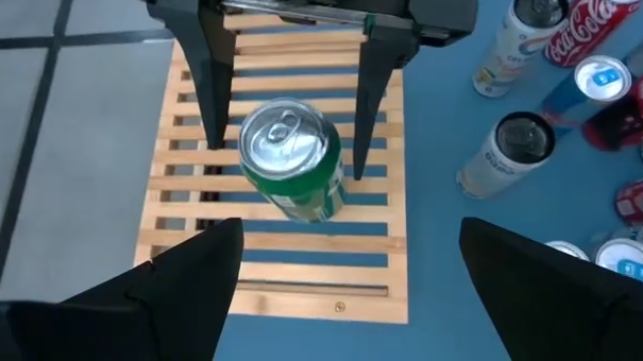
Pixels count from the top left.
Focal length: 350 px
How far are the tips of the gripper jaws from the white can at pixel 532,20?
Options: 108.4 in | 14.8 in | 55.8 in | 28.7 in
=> 14.8 in
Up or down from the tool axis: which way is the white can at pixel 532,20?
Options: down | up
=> up
